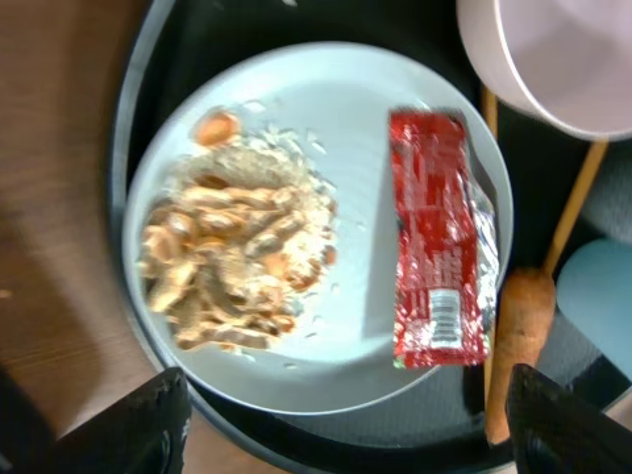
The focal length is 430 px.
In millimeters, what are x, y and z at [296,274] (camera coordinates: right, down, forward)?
(-9, 19, 217)

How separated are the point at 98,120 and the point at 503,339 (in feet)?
0.781

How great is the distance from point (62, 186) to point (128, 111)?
0.051 m

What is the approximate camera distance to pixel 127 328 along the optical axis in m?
0.227

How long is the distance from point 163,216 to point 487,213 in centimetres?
15.5

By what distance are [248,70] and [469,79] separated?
0.361ft

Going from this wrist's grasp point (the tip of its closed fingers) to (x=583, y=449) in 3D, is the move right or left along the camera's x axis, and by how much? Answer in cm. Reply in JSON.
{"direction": "right", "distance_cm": 3.4}

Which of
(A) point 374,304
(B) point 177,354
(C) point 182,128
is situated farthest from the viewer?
(A) point 374,304

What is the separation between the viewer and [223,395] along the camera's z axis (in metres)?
0.221

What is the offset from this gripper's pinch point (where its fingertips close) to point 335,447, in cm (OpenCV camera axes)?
(0.5, 9.9, 17.5)

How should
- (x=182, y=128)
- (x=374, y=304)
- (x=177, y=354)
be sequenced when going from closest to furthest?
(x=182, y=128), (x=177, y=354), (x=374, y=304)

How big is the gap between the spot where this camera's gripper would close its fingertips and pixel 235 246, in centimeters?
11.6

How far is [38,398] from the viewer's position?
232 mm

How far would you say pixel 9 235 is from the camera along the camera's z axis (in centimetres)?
20.4

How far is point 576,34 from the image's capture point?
204 millimetres

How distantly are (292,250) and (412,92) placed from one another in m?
0.094

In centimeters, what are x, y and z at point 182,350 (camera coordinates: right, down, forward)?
(-6.4, 5.5, 21.2)

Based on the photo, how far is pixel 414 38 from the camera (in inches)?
7.82

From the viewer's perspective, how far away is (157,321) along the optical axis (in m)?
0.203

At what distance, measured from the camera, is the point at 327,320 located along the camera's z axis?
23.8 centimetres

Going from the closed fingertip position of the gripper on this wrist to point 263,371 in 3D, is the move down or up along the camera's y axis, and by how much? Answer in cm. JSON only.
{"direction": "down", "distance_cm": 4.0}

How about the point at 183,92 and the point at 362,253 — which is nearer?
the point at 183,92

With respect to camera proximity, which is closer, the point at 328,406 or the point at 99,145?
the point at 99,145

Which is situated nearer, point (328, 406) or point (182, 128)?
point (182, 128)

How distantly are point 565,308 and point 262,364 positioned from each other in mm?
185

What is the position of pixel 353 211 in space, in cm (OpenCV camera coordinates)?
(2.0, -1.3, 22.0)

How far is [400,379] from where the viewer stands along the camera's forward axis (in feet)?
0.805
